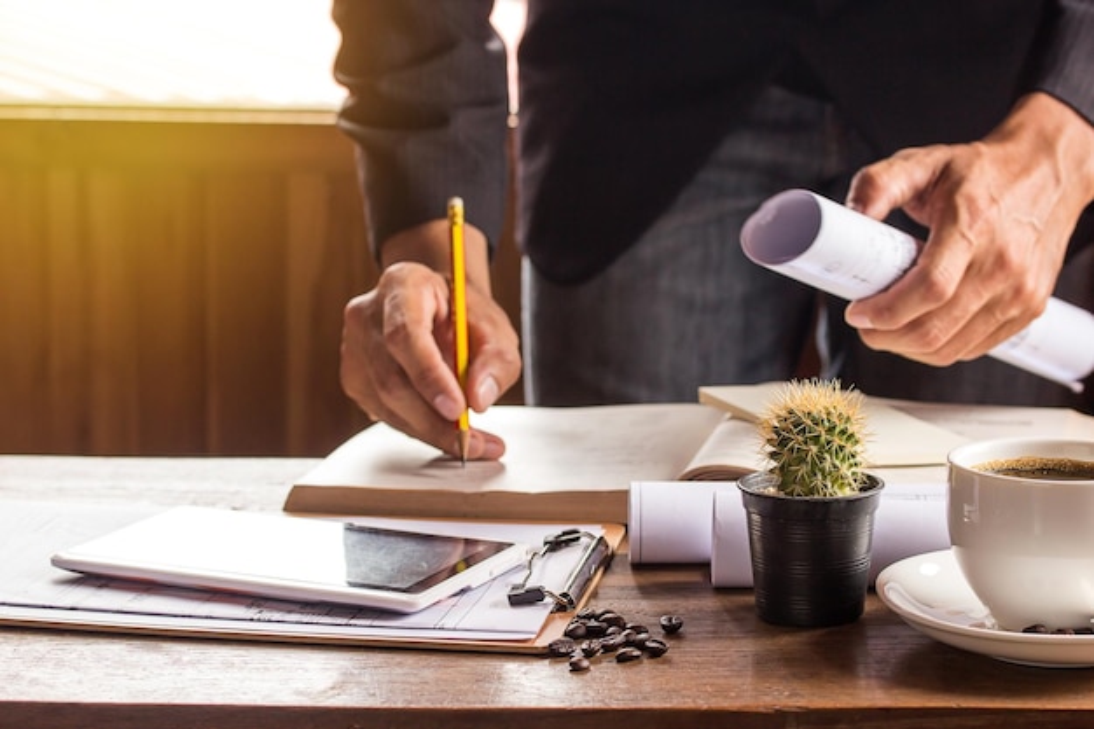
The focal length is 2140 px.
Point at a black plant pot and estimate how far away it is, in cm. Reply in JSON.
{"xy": [810, 553], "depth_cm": 104.3}
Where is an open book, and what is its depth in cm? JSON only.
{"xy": [568, 460], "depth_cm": 131.9}
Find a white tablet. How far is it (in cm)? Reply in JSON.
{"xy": [294, 556], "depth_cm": 110.5}
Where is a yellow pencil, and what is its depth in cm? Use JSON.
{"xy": [458, 310], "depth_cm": 133.2}
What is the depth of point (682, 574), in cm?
114.3
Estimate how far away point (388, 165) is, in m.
1.585
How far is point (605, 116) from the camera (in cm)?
167.1
